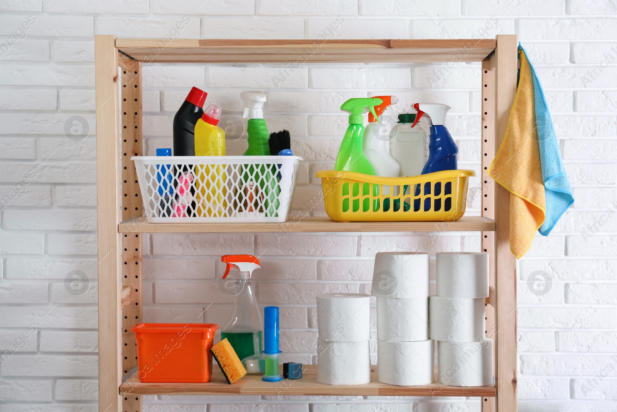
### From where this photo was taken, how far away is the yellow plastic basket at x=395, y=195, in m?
1.22 m from the camera.

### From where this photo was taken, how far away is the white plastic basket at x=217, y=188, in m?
1.23 m from the camera.

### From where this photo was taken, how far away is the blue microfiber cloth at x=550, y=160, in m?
1.17 m from the camera.

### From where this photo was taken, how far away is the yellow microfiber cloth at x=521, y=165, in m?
1.17 m from the camera.

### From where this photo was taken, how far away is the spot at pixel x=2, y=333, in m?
1.47 m from the camera.

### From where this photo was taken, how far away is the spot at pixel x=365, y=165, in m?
1.26 m from the camera.

